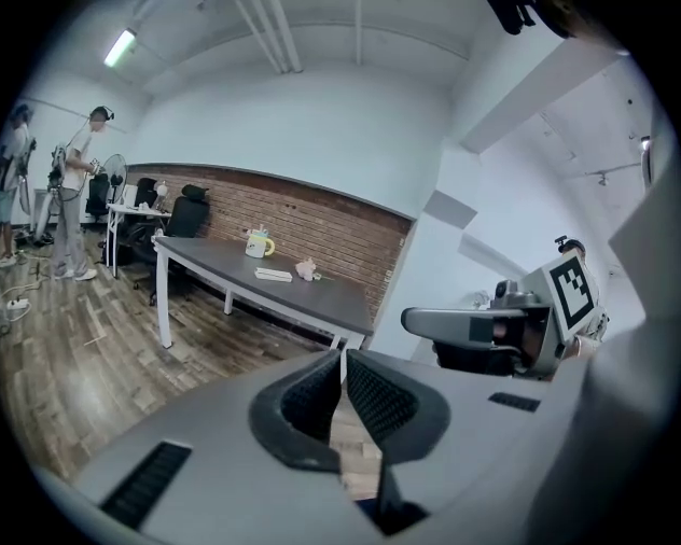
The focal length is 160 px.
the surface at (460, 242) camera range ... 1292 mm.
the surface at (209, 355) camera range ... 885 mm.
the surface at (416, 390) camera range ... 53 mm.
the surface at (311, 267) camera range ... 873 mm.
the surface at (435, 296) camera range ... 1236 mm.
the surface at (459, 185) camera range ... 980 mm.
